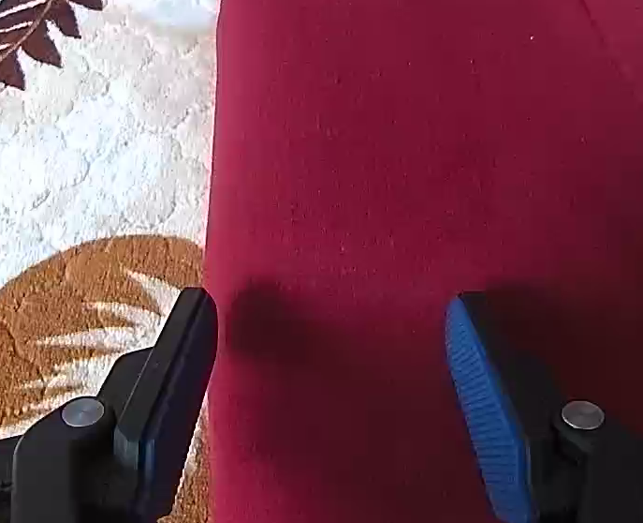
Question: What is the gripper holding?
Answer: Nothing

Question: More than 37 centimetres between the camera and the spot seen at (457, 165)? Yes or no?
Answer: no

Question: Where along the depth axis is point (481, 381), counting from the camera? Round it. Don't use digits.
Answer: ten centimetres

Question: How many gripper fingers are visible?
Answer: Two fingers

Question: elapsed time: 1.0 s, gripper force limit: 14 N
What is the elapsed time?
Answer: 1.0 s

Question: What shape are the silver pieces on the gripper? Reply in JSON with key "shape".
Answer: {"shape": "round"}

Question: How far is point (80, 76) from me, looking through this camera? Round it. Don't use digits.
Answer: twenty-one centimetres

